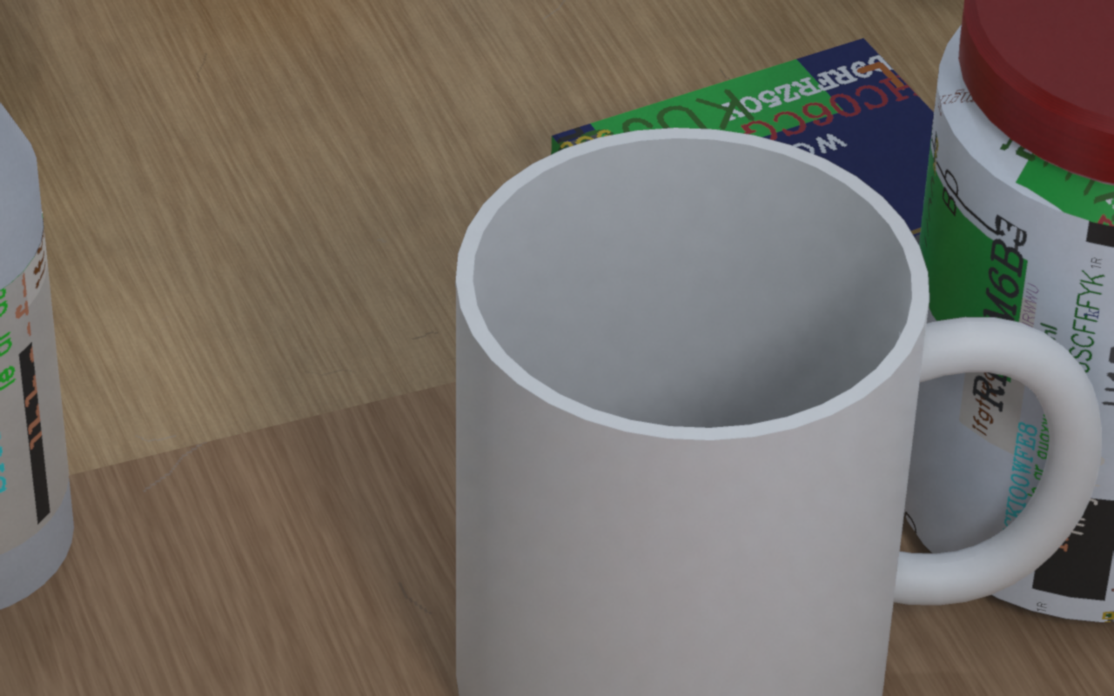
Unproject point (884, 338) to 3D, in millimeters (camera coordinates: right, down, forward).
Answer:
(61, -2, 663)

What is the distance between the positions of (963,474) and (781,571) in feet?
0.269

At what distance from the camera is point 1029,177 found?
2.129 ft

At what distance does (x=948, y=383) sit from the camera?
2.275 feet

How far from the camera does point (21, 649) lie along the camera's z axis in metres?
0.707

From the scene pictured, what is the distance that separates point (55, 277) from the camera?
79.3cm

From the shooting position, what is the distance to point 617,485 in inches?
24.27

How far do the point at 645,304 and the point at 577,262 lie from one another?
21 millimetres

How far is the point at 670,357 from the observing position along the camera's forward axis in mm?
703

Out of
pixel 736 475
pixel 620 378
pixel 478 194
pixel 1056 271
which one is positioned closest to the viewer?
pixel 736 475

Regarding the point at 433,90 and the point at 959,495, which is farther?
the point at 433,90

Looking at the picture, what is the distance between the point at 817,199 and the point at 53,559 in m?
0.174

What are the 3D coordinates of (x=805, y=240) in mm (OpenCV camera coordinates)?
(47, -20, 673)

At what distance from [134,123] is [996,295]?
24.8 cm

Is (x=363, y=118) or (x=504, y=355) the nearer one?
(x=504, y=355)

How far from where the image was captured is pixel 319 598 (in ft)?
2.358

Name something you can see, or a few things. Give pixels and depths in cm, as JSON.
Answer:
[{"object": "mug", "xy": [713, 337], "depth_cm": 69.8}]

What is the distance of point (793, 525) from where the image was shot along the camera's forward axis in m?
0.625
